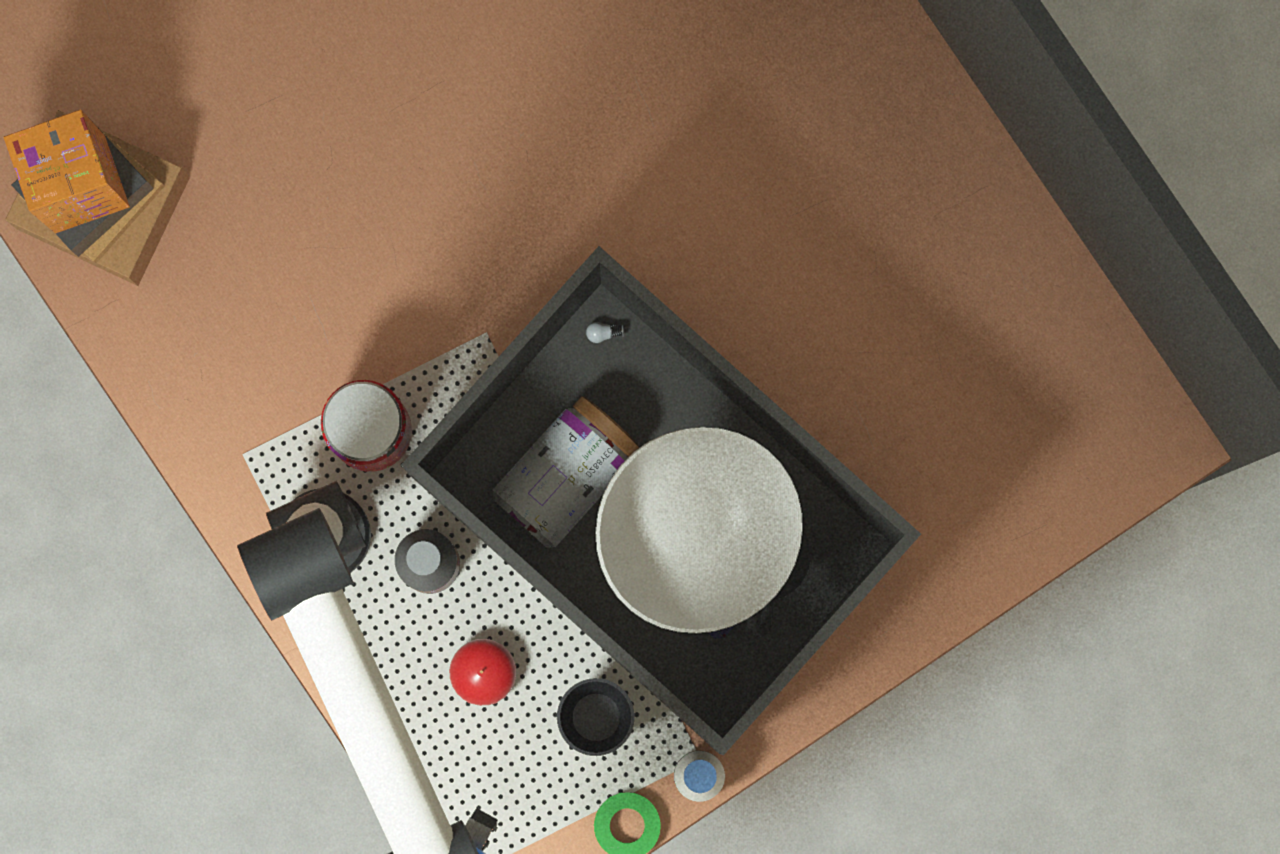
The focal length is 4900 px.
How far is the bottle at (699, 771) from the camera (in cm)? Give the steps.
True size ≈ 4.5 cm
Edge pixels: (699, 751), (699, 801)
Apparent size = 801 - 751 = 50 px
Depth = focal length * true size / apparent size = 4900 * 4.5 / 50 = 441.0 cm
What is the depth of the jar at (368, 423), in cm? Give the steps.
True size ≈ 7.5 cm
Edge pixels: (336, 455), (396, 396)
Apparent size = sqrt((396 - 336)^2 + (455 - 396)^2) = 84 px
Depth = focal length * true size / apparent size = 4900 * 7.5 / 84 = 437.5 cm
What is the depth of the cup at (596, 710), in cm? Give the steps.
True size ≈ 7.0 cm
Edge pixels: (596, 678), (596, 755)
Apparent size = 755 - 678 = 77 px
Depth = focal length * true size / apparent size = 4900 * 7.0 / 77 = 445.5 cm
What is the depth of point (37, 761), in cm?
524.2
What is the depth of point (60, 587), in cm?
525.3
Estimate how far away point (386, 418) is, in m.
4.372
